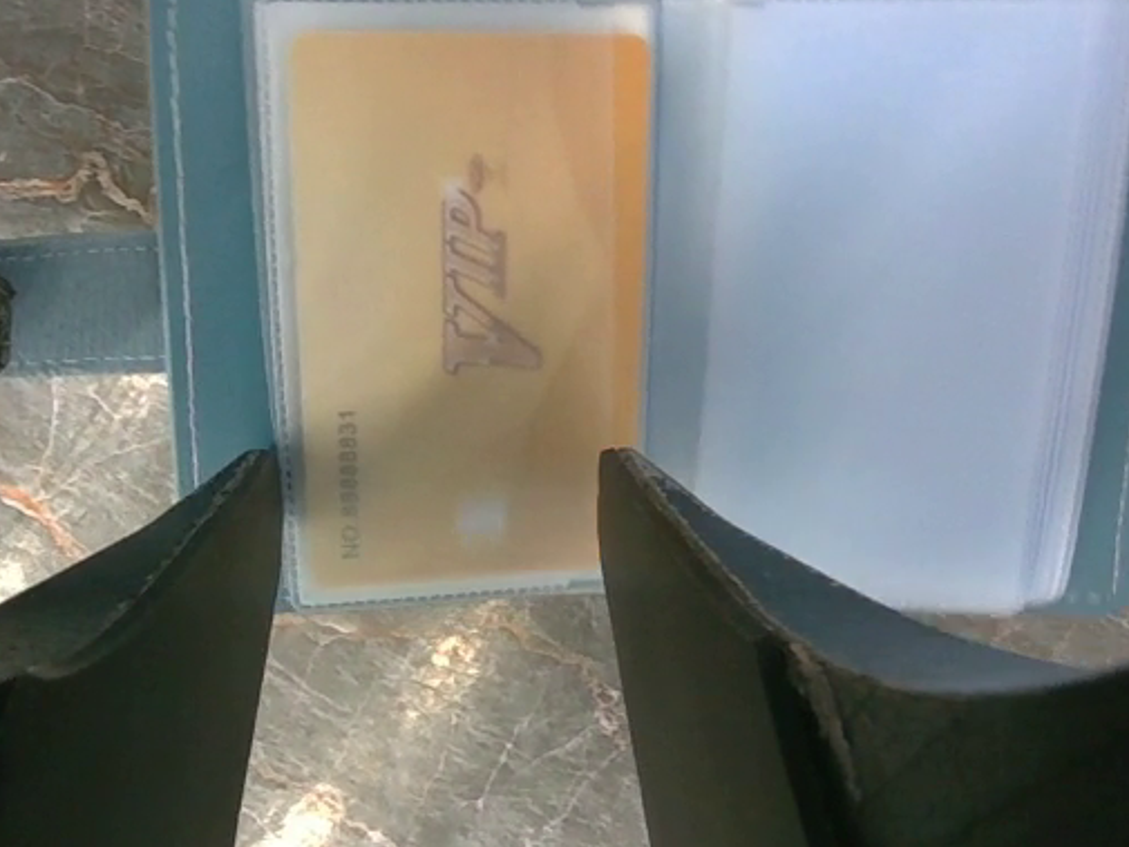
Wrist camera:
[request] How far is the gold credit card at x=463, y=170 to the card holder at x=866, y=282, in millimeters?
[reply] roughly 65 mm
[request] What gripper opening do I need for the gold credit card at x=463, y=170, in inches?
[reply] roughly 2.1 in
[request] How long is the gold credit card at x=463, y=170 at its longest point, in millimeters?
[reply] roughly 86 mm
